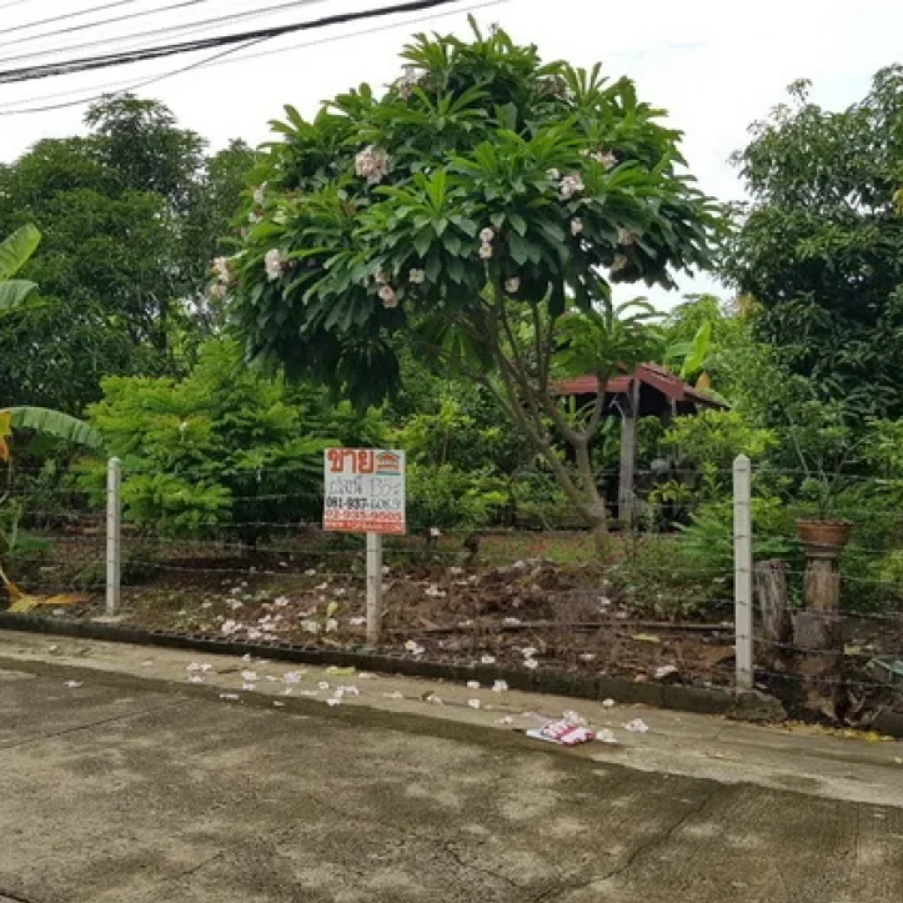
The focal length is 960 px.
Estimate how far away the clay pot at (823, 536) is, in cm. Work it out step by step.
Opposite edges: (796, 532), (849, 534)
True size ≈ 29.7 cm
Size in the image = √((849 - 796)² + (534 - 532)²) = 53 px
Depth = focal length × true size / size in the image = 960 × 29.7 / 53 = 538.0 cm
